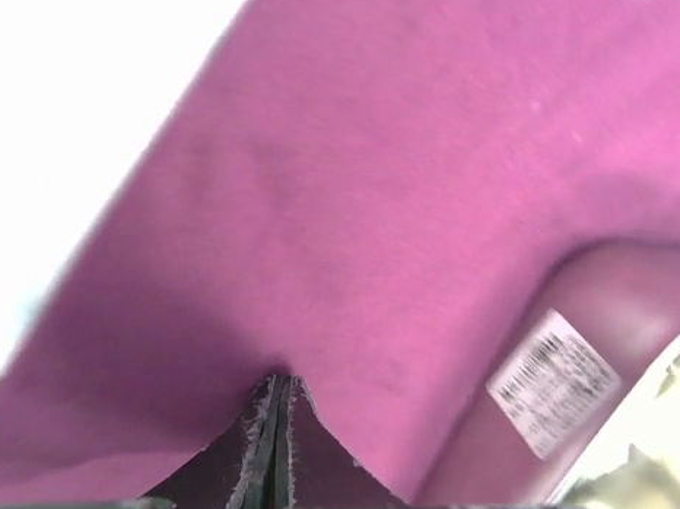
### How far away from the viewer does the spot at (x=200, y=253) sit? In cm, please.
11.0

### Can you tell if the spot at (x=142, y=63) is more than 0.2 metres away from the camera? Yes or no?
No.

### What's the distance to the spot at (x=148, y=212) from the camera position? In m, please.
0.101

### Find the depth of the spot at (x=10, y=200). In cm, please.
8.8

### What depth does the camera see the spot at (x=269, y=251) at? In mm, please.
118

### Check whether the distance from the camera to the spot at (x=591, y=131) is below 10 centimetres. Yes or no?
No.

